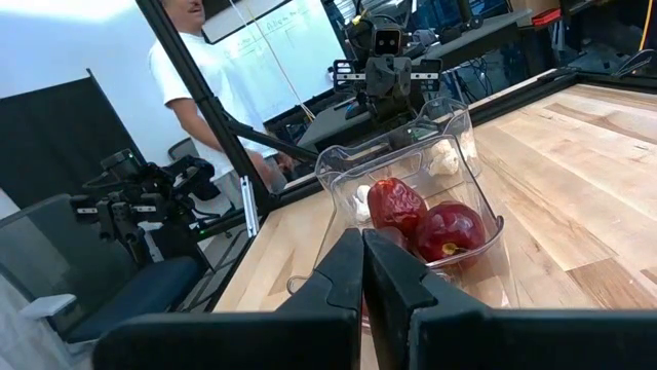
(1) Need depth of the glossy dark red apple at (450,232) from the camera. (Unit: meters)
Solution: 0.316 m.
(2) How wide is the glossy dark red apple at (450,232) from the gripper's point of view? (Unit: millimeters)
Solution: 65 mm.
